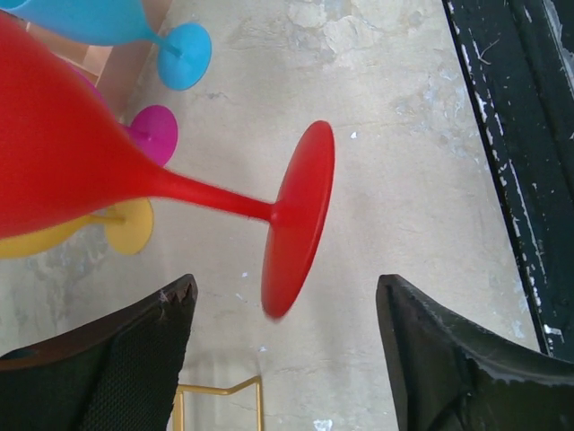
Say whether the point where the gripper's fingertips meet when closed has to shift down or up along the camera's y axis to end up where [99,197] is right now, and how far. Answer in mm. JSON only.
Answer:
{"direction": "up", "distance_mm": 32}

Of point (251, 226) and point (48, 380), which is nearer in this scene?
point (48, 380)

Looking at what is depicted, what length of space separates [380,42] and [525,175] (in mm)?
163

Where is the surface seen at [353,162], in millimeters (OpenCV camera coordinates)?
(59, -46, 332)

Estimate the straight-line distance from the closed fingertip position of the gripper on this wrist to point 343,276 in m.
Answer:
0.188

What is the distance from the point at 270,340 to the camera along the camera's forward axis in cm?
35.6

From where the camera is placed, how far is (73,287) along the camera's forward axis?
48.5 centimetres

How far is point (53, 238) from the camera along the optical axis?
349 millimetres

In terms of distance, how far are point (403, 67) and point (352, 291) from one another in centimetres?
19.3

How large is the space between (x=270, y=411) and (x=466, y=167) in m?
0.273

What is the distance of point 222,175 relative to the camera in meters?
0.395

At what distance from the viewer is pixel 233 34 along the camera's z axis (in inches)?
15.85

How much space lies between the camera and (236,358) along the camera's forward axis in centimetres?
37.1

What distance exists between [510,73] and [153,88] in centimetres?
36.4

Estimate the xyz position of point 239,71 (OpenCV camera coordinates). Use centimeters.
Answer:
(-4.7, -14.6, 39.5)

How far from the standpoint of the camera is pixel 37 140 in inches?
4.25

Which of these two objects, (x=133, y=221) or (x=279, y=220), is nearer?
(x=279, y=220)

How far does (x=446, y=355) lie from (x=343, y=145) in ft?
0.880

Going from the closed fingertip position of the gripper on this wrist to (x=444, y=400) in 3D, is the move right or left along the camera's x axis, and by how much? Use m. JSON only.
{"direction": "right", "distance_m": 0.034}

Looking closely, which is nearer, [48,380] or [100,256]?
[48,380]

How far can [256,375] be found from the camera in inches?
14.17

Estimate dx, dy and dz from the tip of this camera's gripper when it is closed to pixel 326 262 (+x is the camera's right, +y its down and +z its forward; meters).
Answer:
(0.033, 0.015, 0.188)

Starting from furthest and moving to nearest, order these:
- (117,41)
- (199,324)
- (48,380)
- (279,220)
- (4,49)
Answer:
(199,324) → (117,41) → (279,220) → (4,49) → (48,380)

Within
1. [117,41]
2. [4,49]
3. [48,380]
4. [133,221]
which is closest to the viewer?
[48,380]

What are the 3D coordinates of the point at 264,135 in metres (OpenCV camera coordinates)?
(-0.021, -0.077, 0.376)

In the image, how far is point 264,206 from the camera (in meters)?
0.144
